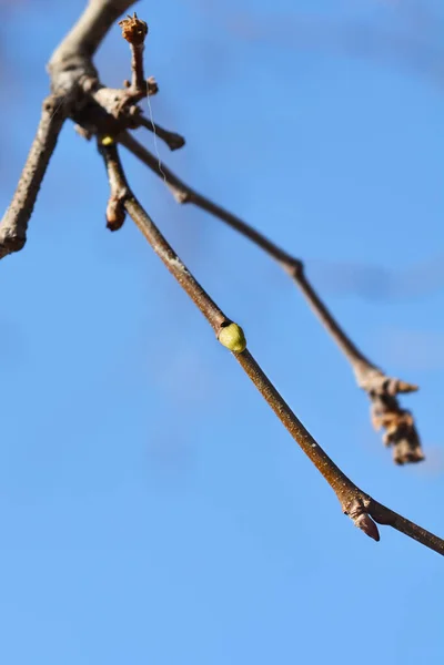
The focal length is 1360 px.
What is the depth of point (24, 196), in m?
0.238
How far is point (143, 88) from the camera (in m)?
0.247
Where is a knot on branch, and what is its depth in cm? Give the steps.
Location: (392, 415)
Endpoints: (372, 369), (413, 462)
Span in pixels = √((413 − 372)² + (462 − 369)²) = 102 px
True span ≈ 2.1 cm
Distance = focal length × true span ÷ span in pixels = 1360 × 2.1 ÷ 102 = 28.0 cm
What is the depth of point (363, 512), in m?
0.210
